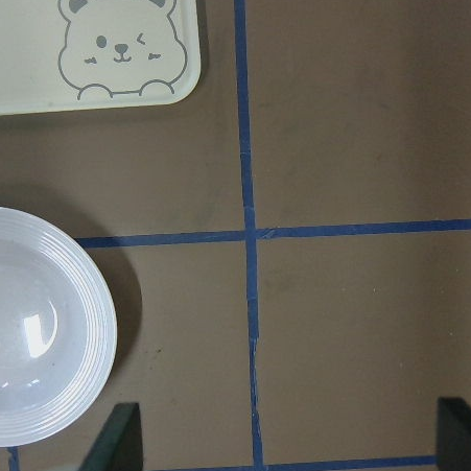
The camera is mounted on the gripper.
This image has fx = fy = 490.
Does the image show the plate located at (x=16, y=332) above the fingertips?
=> Yes.
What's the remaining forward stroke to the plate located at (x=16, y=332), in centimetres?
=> Approximately 30.2 centimetres.
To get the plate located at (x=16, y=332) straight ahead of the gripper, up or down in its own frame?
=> It's down.
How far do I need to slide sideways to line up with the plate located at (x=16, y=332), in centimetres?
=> About 23.8 centimetres left.
